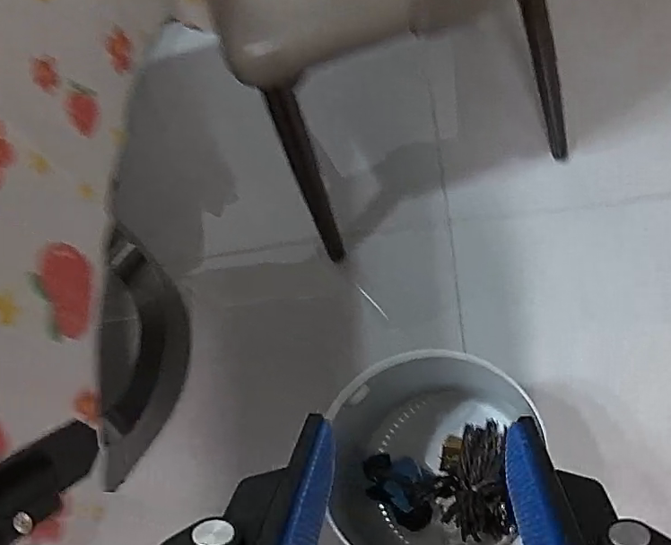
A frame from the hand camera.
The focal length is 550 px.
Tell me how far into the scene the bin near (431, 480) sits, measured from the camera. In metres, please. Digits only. 0.688
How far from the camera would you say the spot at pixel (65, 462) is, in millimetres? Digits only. 127
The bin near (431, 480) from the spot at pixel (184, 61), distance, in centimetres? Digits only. 112.7
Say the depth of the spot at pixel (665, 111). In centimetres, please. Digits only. 87.0
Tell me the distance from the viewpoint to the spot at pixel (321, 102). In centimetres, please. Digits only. 108.2
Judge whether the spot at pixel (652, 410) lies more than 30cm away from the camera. Yes
